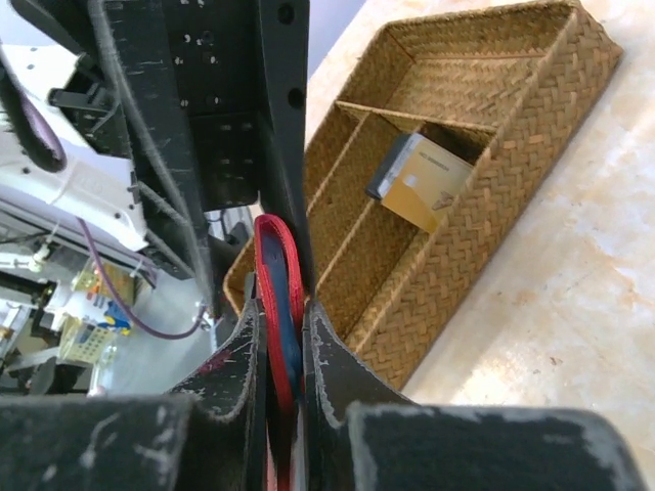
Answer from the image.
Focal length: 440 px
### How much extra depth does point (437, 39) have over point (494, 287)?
About 13.5 cm.

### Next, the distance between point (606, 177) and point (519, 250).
About 7.0 cm.

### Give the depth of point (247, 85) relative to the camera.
About 17.3 cm.

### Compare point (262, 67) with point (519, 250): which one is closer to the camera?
Point (262, 67).

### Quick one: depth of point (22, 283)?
About 129.7 cm.

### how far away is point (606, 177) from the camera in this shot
About 29.7 cm.

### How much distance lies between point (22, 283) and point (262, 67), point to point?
About 146.8 cm.

